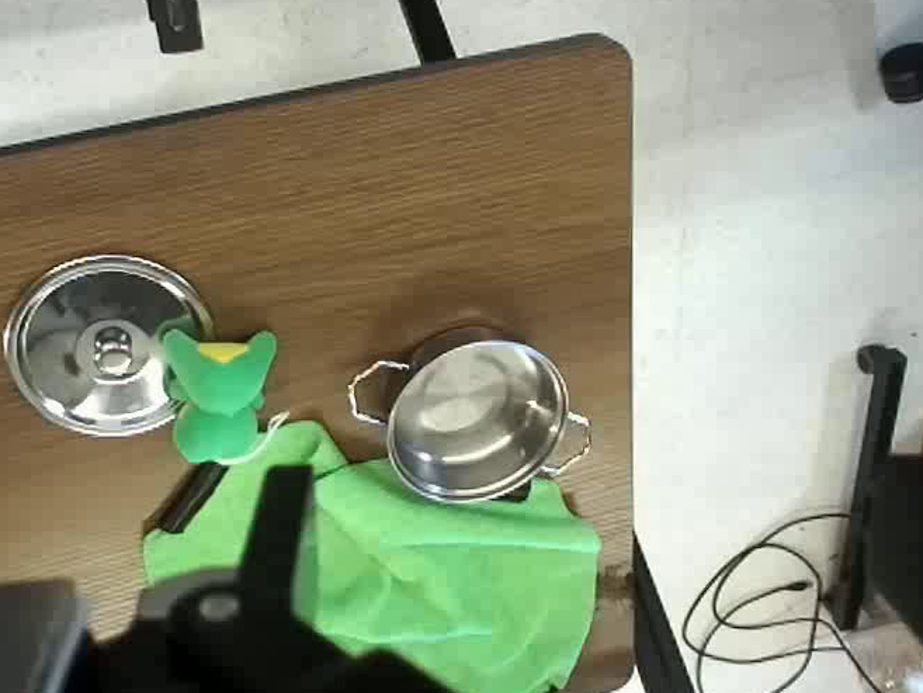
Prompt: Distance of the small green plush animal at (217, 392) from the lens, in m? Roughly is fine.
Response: Around 0.49 meters.

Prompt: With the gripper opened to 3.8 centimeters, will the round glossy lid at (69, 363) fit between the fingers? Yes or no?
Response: no

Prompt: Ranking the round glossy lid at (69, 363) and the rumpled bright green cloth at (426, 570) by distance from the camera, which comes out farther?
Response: That would be the rumpled bright green cloth.

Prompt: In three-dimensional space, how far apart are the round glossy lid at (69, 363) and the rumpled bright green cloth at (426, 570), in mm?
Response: Around 226 millimeters, point to point.

